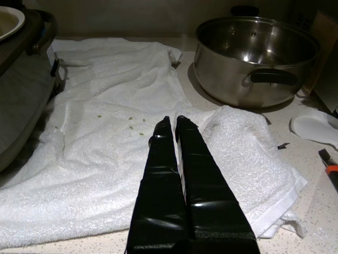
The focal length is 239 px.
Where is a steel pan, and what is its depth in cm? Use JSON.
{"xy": [253, 56], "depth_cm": 58.6}
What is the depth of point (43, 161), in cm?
37.8
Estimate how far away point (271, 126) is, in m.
0.466
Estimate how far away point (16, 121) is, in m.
0.333
